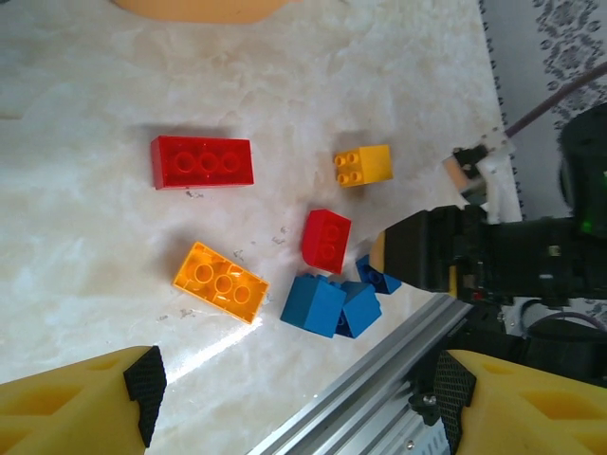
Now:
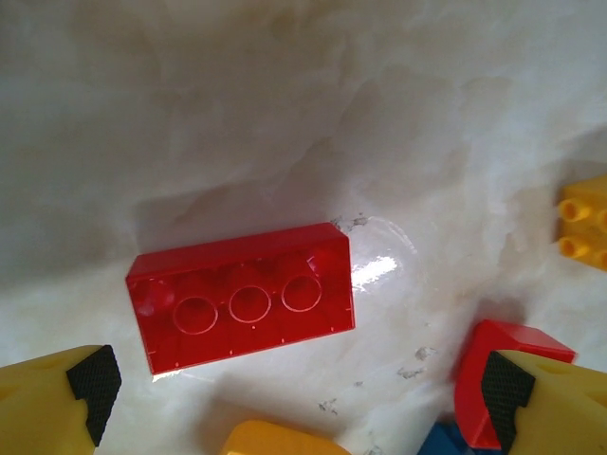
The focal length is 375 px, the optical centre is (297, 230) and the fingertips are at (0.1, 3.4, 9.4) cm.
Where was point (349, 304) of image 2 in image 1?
[251, 172]
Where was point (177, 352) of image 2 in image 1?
[176, 178]
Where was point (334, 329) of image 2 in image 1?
[244, 182]
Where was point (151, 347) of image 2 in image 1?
[165, 172]
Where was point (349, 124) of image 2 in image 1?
[243, 107]
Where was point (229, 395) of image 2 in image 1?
[186, 237]
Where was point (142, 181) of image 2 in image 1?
[154, 111]
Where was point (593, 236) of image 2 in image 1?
[348, 170]
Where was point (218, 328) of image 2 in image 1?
[194, 172]
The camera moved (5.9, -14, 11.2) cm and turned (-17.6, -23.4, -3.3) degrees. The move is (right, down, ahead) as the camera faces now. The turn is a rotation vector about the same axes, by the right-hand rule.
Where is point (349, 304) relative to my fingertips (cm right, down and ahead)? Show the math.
Match in image 1: (251, 172)
Lens distortion: small
With the camera's turn undone = (251, 172) rotated by (17.6, 23.4, 3.3) degrees = (420, 39)
Disparity in y = 39 - 304 = -265 px
Pixels from centre = 39 - 230 = -191 px
Depth = (focal length * move down - pixels from centre * move ahead) / disparity = (375 * (-14) - (-191) * 11.2) / (-265) = (-5250 - (-2139.2)) / (-265) = -3110.8 / (-265) = 11.7 cm
Right of the camera = (x - centre x) * depth / focal length = (349 - 297) * 11.7 / 375 = 1.6 cm
Down from the camera = (y - centre y) * depth / focal length = (304 - 230) * 11.7 / 375 = 2.3 cm
Offset = (right, down, depth) - fingertips = (1.6, 2.3, 11.7) - (0.1, 3.4, 9.4) = (1.5, -1.1, 2.3) cm
Between the fingers? no
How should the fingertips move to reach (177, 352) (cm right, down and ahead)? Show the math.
Match in image 1: (176, 178)
Lens distortion: small
With the camera's turn undone = (176, 178) rotated by (17.6, 23.4, 3.3) degrees = (337, 52)
Disparity in y = 52 - 352 = -300 px
Pixels from centre = 52 - 230 = -178 px
Depth = (focal length * move down - pixels from centre * move ahead) / disparity = (375 * (-14) - (-178) * 11.2) / (-300) = (-5250 - (-1993.6)) / (-300) = -3256.4 / (-300) = 10.9 cm
Right of the camera = (x - centre x) * depth / focal length = (177 - 297) * 10.9 / 375 = -3.5 cm
Down from the camera = (y - centre y) * depth / focal length = (352 - 230) * 10.9 / 375 = 3.5 cm
Offset = (right, down, depth) - fingertips = (-3.5, 3.5, 10.9) - (0.1, 3.4, 9.4) = (-3.6, 0.1, 1.5) cm
Between the fingers? maybe
